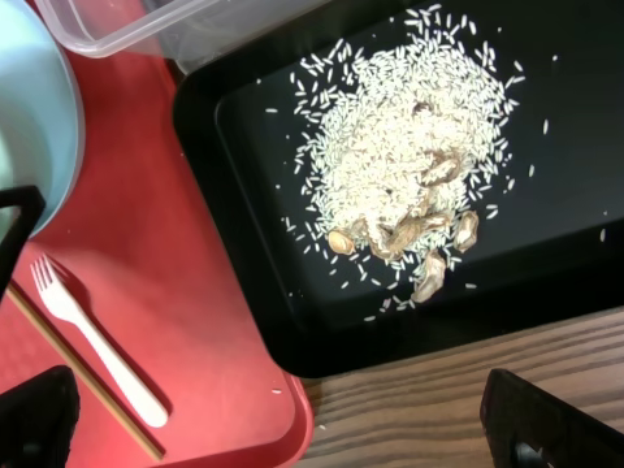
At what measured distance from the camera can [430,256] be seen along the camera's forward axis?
0.842ft

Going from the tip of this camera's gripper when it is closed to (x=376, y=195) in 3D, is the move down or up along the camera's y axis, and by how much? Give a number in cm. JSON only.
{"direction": "up", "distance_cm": 5.7}

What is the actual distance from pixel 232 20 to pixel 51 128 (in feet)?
0.463

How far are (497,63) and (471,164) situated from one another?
54 millimetres

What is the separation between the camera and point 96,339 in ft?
1.003

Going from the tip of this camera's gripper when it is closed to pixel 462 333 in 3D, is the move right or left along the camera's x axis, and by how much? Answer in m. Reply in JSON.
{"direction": "right", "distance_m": 0.092}

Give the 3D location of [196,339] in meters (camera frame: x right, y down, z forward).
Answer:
(-0.083, 0.076, 0.298)

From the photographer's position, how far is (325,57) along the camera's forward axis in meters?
0.241

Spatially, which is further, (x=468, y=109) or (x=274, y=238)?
(x=274, y=238)

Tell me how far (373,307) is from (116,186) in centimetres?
19.1

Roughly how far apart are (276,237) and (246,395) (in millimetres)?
123

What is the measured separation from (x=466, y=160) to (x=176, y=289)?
0.204 metres

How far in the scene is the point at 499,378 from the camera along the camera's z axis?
91 mm

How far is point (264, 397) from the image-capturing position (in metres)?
0.302

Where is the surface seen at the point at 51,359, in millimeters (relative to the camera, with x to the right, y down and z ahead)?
(-211, 102, 324)

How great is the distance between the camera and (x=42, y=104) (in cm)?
26.3

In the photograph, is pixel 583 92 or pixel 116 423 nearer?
pixel 583 92

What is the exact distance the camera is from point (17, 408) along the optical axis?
0.229 ft

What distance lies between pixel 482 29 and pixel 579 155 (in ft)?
0.278

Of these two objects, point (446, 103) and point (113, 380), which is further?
point (113, 380)

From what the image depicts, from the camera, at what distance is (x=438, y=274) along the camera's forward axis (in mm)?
259

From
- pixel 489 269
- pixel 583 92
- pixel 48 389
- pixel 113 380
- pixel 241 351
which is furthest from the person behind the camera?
pixel 113 380

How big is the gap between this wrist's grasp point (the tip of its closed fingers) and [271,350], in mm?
159

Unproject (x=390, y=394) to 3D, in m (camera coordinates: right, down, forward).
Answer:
(0.052, 0.108, 0.289)

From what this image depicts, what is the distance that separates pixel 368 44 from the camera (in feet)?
0.775

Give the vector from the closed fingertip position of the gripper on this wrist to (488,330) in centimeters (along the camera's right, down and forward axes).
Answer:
(10.3, 1.8, 14.2)

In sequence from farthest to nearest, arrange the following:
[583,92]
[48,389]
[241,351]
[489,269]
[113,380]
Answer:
[113,380], [241,351], [489,269], [583,92], [48,389]
